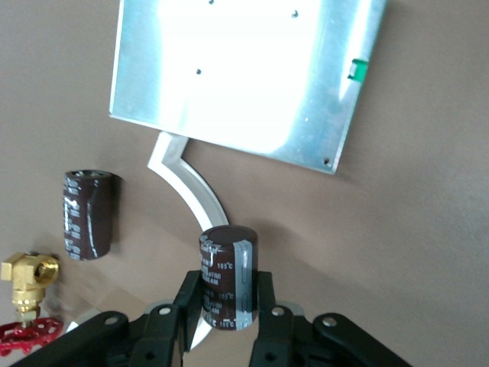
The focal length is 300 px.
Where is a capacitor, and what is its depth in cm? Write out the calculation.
Location: (228, 246)
Edges: (228, 225), (228, 329)
Span in the image = 329 - 225 = 104 px
True span: about 5.2 cm
Depth = focal length * true span / span in the image = 300 * 5.2 / 104 = 15.0 cm
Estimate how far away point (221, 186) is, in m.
0.20
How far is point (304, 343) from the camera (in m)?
0.11
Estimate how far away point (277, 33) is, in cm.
13.7
